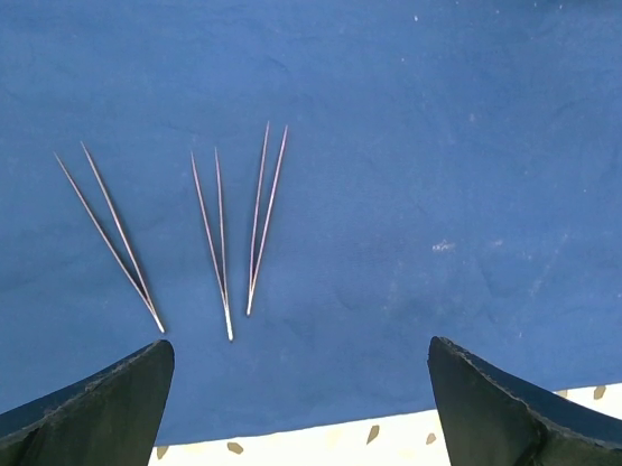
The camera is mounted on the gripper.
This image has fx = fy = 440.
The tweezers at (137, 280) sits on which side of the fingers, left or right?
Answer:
It's left for the tweezers at (137, 280).
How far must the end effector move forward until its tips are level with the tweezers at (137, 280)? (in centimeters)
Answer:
Approximately 11.1 cm.
